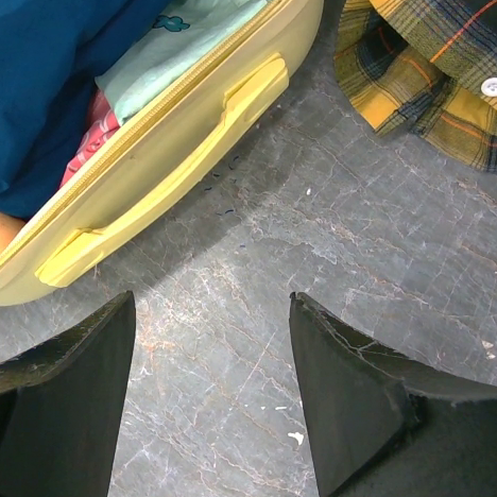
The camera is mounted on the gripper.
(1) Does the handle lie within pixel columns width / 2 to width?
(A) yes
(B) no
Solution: B
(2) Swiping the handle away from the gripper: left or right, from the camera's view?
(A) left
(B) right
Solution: A
